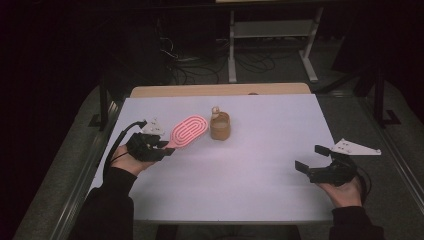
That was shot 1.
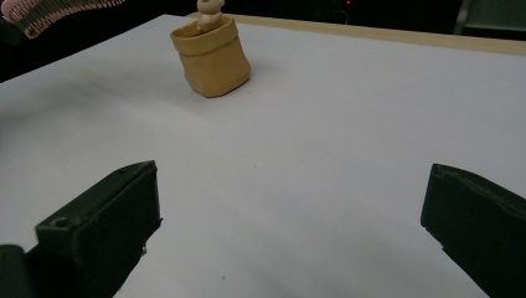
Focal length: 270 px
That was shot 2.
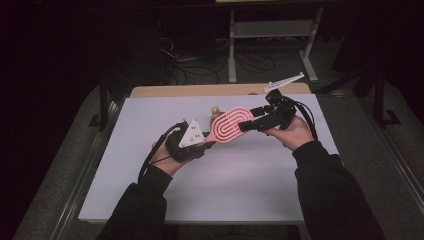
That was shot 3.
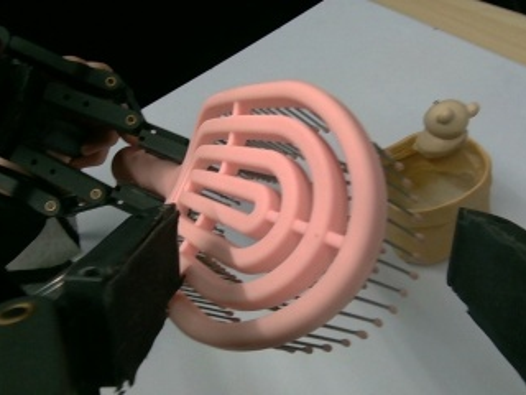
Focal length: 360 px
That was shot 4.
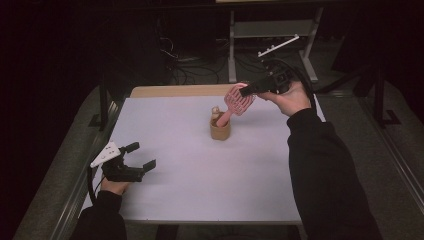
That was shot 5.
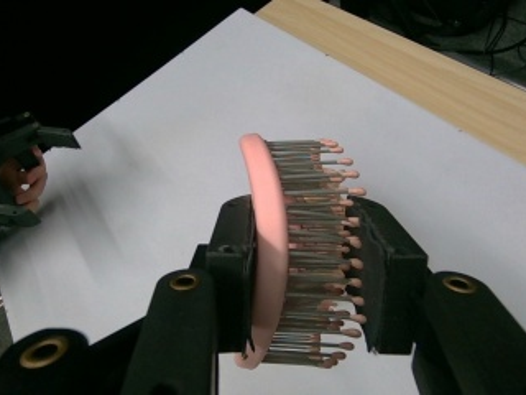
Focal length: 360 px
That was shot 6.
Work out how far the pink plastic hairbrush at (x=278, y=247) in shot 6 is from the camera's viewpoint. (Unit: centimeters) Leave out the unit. 8.5
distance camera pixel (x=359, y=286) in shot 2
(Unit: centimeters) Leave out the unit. 15.5
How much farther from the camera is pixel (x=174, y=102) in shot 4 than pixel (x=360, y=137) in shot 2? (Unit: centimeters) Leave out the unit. 28.5
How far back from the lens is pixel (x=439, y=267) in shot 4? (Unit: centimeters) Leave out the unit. 26.4
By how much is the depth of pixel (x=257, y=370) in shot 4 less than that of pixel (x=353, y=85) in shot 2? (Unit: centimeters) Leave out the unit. 4.3
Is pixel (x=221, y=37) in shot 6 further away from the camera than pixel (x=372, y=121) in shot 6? Yes
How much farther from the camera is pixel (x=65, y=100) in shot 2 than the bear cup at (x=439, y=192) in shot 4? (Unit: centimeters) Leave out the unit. 13.7
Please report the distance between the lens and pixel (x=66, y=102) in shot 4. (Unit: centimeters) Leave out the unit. 18.1
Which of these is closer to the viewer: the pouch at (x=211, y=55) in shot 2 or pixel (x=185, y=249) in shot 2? pixel (x=185, y=249) in shot 2
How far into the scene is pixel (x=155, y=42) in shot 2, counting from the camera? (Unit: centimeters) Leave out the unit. 53.3
